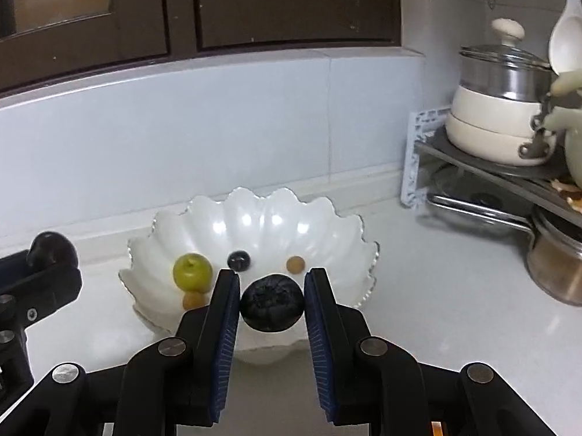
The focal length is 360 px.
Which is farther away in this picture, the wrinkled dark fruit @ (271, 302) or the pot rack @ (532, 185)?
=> the pot rack
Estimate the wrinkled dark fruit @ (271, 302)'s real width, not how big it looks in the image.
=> 21 mm
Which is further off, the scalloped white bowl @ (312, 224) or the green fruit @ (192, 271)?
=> the scalloped white bowl
